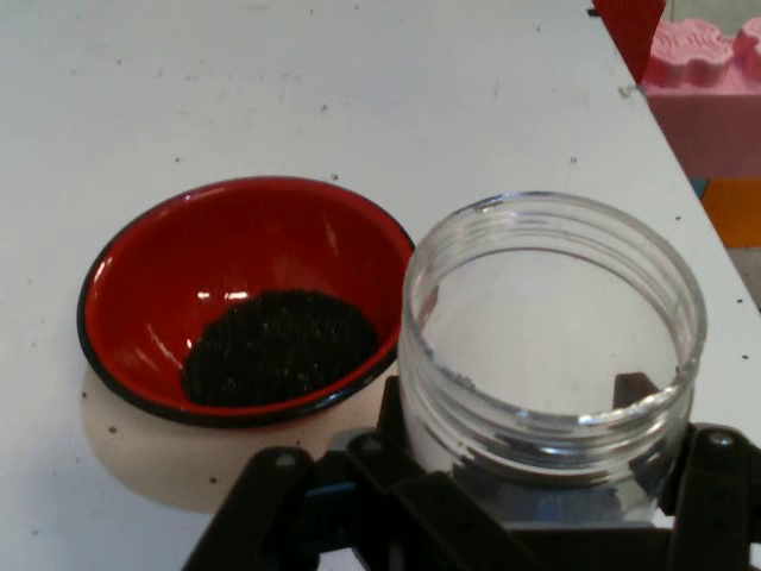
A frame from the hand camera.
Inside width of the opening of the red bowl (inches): 5
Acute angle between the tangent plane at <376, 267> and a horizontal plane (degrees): 65
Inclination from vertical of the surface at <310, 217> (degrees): 25
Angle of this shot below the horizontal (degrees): 47
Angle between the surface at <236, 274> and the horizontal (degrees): 53
